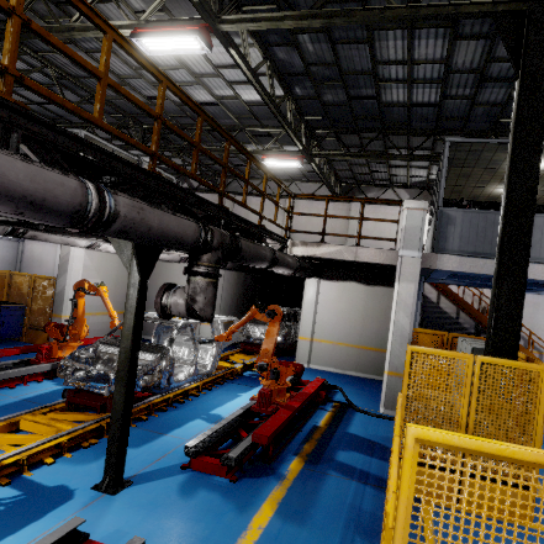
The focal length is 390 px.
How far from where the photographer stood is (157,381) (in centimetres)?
808

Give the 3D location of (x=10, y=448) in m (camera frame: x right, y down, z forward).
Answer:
(-3.80, 2.60, 6.10)

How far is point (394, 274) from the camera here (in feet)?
44.4

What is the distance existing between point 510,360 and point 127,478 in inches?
224

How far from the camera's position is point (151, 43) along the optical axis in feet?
29.0

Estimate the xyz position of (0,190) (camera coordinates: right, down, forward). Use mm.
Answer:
(-1917, -575, 3029)

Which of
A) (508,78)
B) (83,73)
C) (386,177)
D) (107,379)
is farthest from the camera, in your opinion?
(386,177)

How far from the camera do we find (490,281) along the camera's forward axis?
1236 cm

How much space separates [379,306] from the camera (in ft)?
44.7

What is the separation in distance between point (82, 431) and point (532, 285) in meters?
12.8

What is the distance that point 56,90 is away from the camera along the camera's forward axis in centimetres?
1607

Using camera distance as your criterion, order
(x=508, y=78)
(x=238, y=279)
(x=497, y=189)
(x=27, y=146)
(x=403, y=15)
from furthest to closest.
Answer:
(x=238, y=279), (x=497, y=189), (x=508, y=78), (x=403, y=15), (x=27, y=146)

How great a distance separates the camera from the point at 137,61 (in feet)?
16.5

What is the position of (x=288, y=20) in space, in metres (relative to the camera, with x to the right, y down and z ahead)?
(0.35, -4.86, 7.79)

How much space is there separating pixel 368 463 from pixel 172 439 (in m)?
3.47

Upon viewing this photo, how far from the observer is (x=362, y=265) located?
13.8 metres

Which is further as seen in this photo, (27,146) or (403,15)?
(403,15)

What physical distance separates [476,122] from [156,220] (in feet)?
41.2

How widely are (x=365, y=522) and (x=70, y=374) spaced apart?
19.1 ft

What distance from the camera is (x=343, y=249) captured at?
10578 millimetres

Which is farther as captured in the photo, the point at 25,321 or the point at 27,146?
the point at 25,321

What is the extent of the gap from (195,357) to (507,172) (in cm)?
736

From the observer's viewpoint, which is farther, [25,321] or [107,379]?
[25,321]
